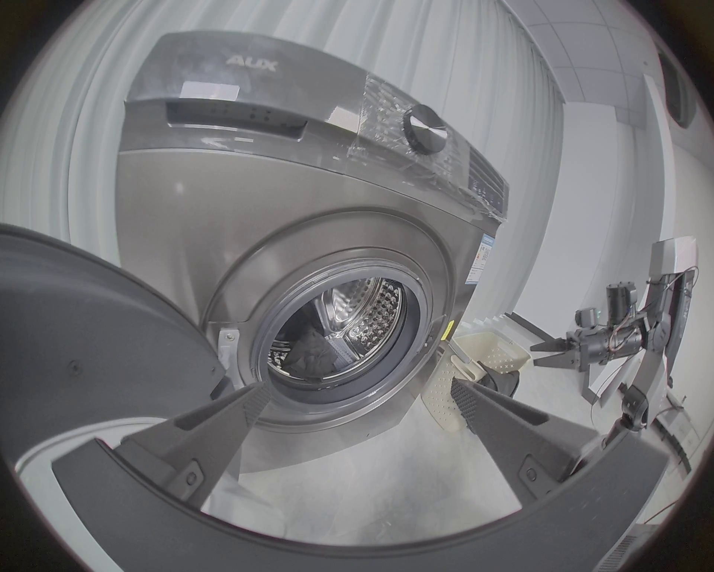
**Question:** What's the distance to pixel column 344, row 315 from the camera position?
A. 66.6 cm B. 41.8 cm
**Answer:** A

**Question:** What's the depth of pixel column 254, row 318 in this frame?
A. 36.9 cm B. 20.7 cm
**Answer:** B

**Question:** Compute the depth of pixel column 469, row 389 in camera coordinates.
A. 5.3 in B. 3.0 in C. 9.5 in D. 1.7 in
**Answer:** B

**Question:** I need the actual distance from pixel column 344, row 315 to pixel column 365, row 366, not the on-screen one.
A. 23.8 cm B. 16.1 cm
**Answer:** A

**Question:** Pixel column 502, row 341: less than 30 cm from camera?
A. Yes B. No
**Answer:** B

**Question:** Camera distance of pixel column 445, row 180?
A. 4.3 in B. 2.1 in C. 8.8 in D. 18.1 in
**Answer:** C

